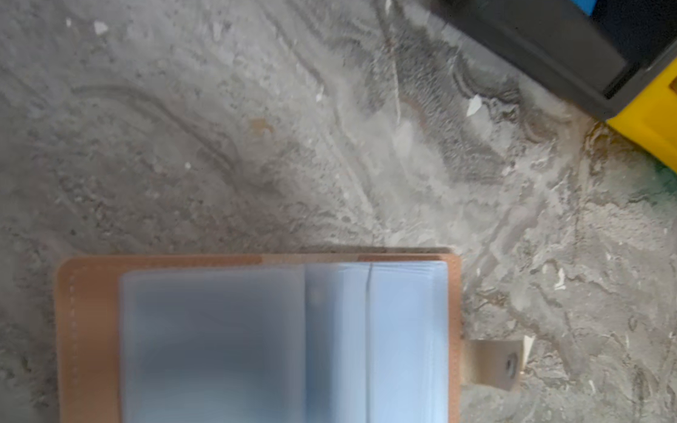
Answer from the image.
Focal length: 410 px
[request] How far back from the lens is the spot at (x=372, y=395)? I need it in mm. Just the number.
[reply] 154
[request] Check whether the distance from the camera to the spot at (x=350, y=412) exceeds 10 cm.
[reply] yes
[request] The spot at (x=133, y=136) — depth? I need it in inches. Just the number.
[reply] 5.3
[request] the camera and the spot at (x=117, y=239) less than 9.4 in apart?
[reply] yes
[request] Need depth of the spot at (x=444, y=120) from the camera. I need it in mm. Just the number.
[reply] 203
